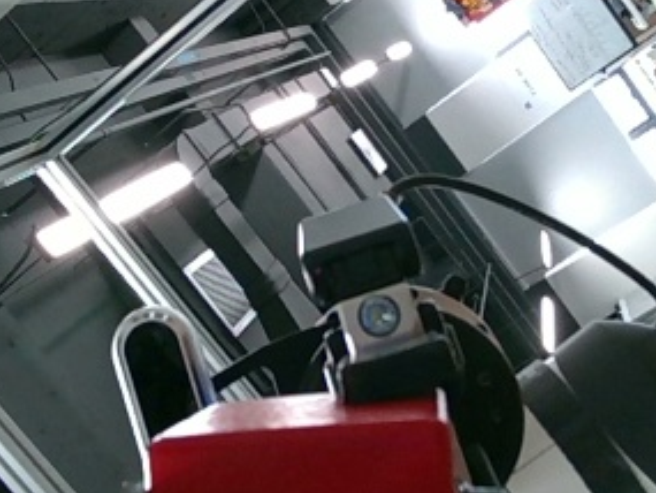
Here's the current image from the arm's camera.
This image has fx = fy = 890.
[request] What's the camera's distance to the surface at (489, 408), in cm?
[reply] 28.5 cm, roughly.
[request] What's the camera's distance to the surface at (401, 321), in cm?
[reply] 20.5 cm, roughly.
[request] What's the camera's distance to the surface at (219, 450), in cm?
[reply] 14.6 cm, roughly.
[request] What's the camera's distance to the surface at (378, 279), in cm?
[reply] 24.6 cm, roughly.
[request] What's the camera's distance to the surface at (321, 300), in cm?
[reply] 25.1 cm, roughly.
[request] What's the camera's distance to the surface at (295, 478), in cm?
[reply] 14.5 cm, roughly.
